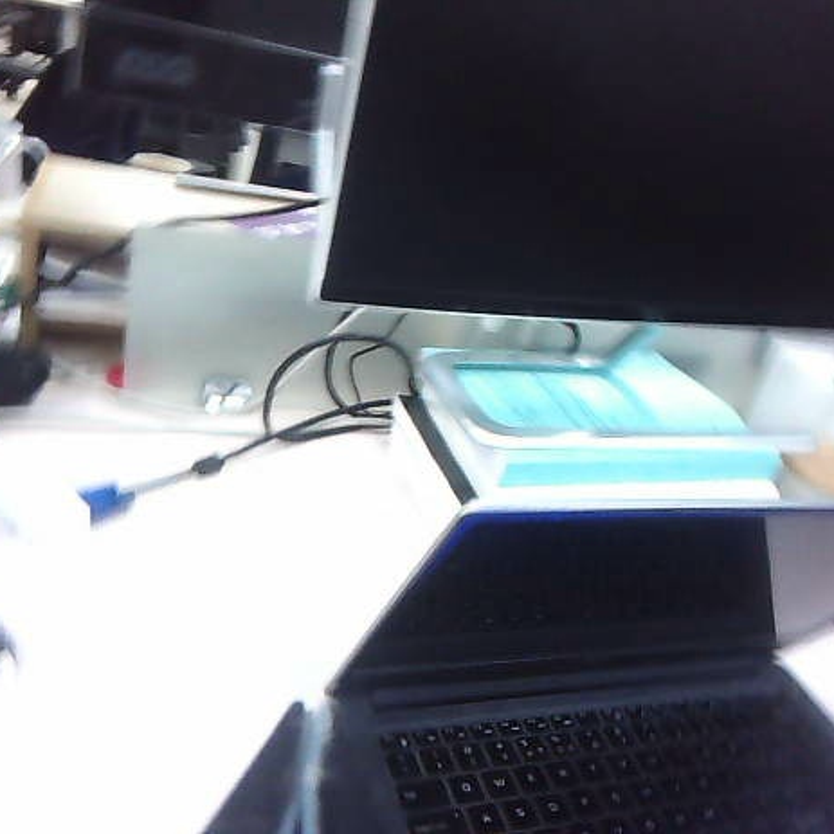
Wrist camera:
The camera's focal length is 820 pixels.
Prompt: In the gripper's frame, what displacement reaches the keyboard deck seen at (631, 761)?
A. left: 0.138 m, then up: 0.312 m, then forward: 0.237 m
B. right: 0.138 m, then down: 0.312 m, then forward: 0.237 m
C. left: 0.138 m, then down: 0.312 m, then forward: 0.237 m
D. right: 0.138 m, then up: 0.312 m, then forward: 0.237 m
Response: B. right: 0.138 m, then down: 0.312 m, then forward: 0.237 m

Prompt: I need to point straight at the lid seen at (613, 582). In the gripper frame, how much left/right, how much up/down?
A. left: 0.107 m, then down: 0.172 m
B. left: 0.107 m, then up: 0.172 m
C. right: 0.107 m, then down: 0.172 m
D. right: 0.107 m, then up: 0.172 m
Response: C. right: 0.107 m, then down: 0.172 m

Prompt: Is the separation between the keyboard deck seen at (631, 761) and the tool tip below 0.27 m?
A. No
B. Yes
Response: A. No

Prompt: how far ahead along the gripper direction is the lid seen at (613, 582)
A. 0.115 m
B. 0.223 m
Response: B. 0.223 m

